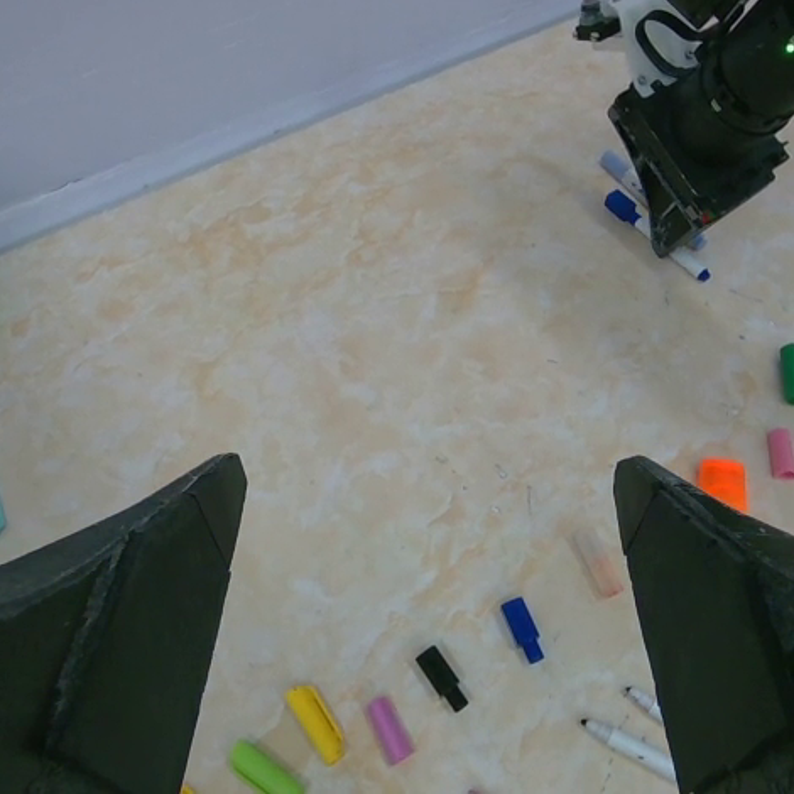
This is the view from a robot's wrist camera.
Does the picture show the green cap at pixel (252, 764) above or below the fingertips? In the picture, the green cap at pixel (252, 764) is below the fingertips.
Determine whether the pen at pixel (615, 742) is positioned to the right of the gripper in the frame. Yep
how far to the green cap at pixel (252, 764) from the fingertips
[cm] Something like 25.9 centimetres.
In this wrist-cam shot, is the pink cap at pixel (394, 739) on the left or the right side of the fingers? I'd say left.
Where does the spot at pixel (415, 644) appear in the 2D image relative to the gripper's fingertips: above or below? In the 2D image, the spot at pixel (415, 644) is below the gripper's fingertips.
